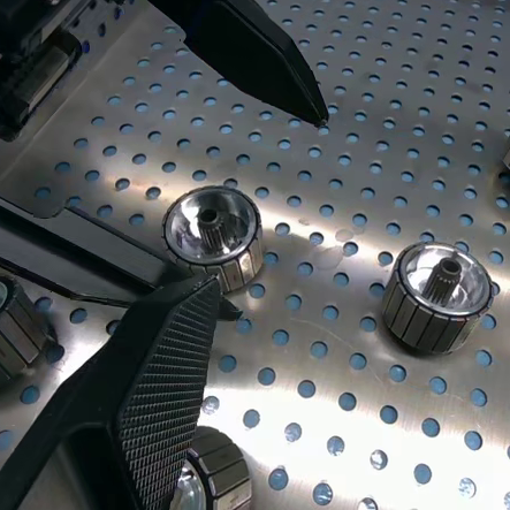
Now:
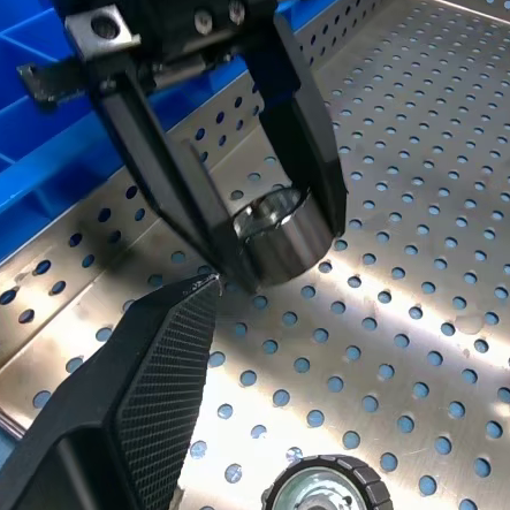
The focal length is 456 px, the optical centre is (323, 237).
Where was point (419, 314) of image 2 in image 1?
[286, 230]
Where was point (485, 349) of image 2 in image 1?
[355, 250]
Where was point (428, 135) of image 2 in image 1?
hidden
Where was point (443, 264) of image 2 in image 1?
[308, 175]
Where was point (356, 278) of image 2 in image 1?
hidden
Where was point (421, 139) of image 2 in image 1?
hidden
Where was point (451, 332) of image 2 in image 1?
[321, 240]
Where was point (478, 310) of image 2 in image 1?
[345, 215]
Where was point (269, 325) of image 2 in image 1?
hidden
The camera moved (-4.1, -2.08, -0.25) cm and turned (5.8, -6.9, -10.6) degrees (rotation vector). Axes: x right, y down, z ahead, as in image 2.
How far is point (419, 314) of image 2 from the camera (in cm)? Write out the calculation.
Match in image 1: (286, 230)
Lens distortion: small
With the camera's turn undone = (286, 230) rotated by (-5.8, 6.9, 10.6) degrees = (338, 274)
Disparity in x = 338 - 419 = -81 px
Pixels from centre = 338 - 323 = 15 px
Depth = (focal length · move right - pixels from centre · move ahead) / disparity = (456 · (-4.1) - 15 · (-0.25)) / (-81) = (-1869.6 - (-3.75)) / (-81) = -1865.85 / (-81) = 23.0 cm
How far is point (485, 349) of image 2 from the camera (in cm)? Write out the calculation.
Match in image 1: (355, 250)
Lens distortion: small
With the camera's turn undone = (355, 250) rotated by (-5.8, 6.9, 10.6) degrees = (404, 308)
Disparity in x = 404 - 485 = -81 px
Pixels from centre = 404 - 323 = 81 px
Depth = (focal length · move right - pixels from centre · move ahead) / disparity = (456 · (-4.1) - 81 · (-0.25)) / (-81) = (-1869.6 - (-20.25)) / (-81) = -1849.35 / (-81) = 22.8 cm
